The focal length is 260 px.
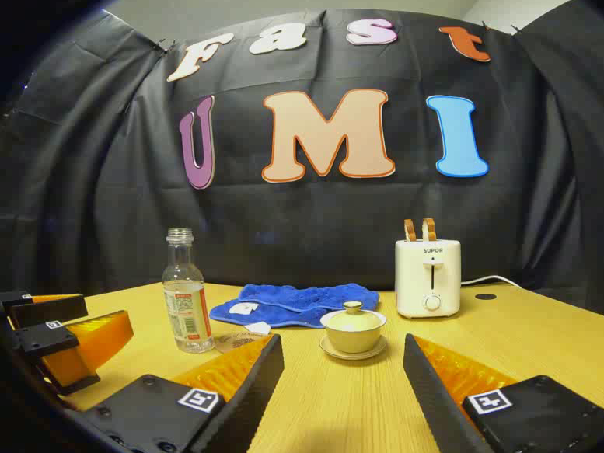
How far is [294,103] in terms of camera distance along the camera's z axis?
0.69m

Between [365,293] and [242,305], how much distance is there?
290mm

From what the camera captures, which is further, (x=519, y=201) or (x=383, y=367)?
(x=519, y=201)

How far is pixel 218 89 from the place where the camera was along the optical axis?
2.507ft

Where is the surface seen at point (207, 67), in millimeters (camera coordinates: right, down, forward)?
(-441, -748, 793)

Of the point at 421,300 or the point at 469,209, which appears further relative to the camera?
the point at 469,209

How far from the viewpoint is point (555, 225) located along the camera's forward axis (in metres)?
0.46

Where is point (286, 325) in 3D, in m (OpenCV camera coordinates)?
(-0.036, 0.214, 0.444)

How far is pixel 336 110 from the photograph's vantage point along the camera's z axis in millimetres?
660

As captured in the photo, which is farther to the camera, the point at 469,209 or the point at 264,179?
the point at 264,179

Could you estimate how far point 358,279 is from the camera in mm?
693

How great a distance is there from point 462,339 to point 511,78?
100.4cm

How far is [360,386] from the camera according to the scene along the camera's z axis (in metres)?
0.23

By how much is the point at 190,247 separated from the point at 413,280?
39.3cm

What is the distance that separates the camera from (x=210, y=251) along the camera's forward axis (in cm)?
80.2

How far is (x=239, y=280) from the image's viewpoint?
0.79 meters

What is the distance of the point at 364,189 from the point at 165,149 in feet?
2.54

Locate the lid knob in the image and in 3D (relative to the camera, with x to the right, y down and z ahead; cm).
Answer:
(354, 307), at (6.7, 12.3, 30.9)
